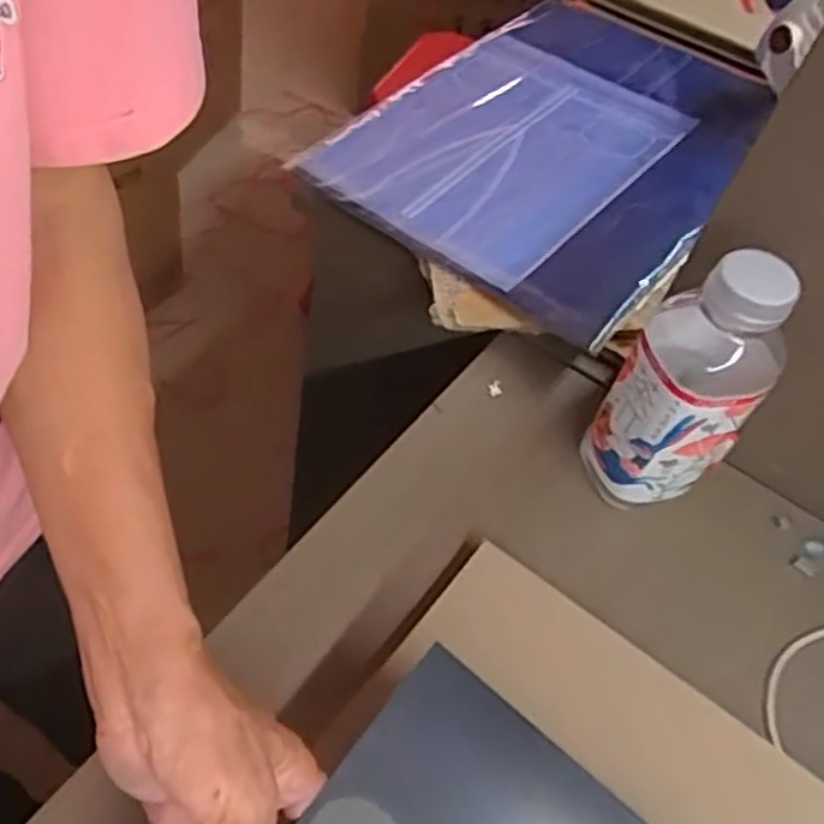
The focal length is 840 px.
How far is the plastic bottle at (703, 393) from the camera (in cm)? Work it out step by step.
Edges: (777, 256), (609, 501)
True size ≈ 17.3 cm
Apparent size = √((777 - 609)² + (501 - 256)²) = 297 px
Depth = focal length × true size / apparent size = 840 × 17.3 / 297 = 48.9 cm
